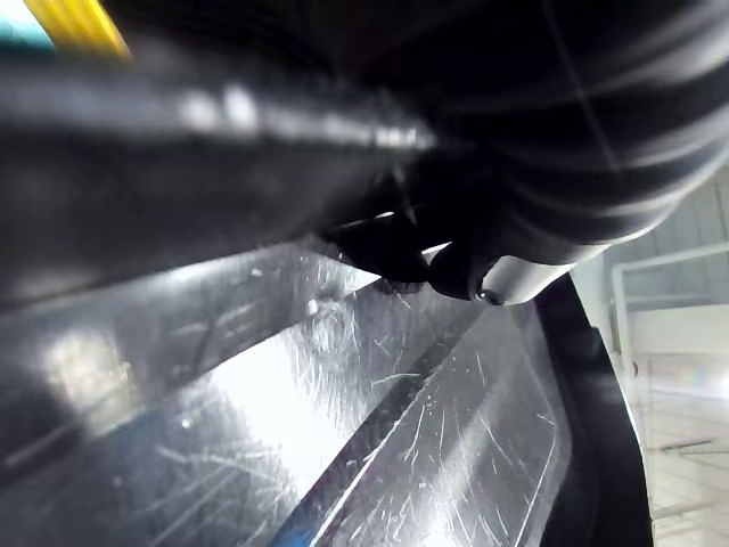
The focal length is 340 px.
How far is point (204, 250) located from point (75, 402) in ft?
0.15

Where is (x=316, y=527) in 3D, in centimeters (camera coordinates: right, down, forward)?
(-1.5, 6.2, 8.9)

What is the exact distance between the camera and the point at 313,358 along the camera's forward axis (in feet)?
0.33

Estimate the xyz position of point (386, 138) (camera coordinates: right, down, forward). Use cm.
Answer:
(0.3, -3.6, 8.5)

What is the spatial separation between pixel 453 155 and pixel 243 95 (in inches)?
1.78

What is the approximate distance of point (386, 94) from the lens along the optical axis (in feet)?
0.25

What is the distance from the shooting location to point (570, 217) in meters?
0.07

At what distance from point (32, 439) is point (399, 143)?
0.11 m

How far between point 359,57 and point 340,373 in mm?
80

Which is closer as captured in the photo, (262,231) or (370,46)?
(370,46)

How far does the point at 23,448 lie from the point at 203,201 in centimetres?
6.9

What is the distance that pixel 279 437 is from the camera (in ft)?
0.29

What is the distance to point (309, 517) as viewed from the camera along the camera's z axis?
0.292ft

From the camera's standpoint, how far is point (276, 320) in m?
0.10

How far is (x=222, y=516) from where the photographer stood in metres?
0.08

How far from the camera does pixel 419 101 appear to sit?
76 mm

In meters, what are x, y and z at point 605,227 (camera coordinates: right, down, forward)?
(0.048, -0.012, 0.072)

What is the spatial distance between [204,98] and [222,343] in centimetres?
5.5

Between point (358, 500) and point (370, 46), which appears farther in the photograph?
point (358, 500)

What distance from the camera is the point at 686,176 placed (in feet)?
0.19
